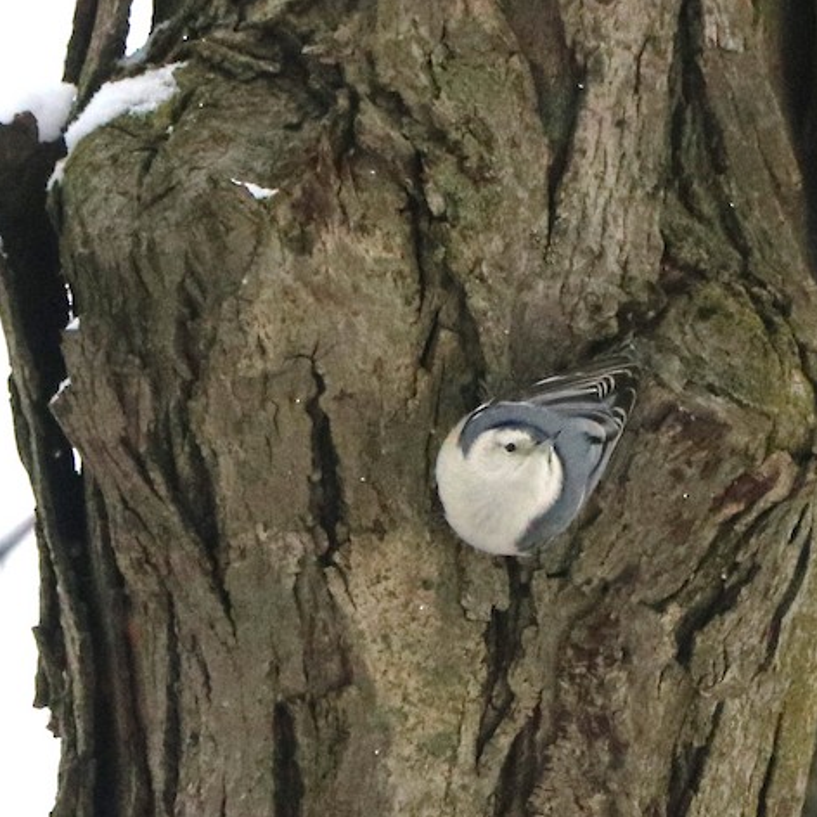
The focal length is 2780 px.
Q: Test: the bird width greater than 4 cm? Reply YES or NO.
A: YES.
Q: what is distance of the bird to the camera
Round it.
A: 116 cm.
